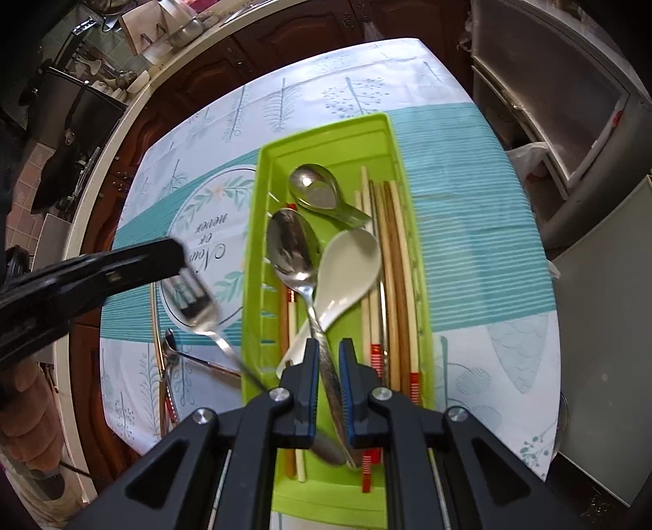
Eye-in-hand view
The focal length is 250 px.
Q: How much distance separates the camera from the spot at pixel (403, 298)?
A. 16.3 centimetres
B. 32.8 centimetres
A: A.
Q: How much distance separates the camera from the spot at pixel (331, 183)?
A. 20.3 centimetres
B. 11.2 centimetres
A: A.
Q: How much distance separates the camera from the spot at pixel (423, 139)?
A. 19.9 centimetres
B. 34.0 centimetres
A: A.
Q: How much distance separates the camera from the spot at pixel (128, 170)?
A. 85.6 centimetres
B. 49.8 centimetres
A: B.
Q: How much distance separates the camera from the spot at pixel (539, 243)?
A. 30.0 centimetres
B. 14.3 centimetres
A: B.
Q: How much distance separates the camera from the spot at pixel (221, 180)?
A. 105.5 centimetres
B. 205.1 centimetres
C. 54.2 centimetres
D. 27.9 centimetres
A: D.
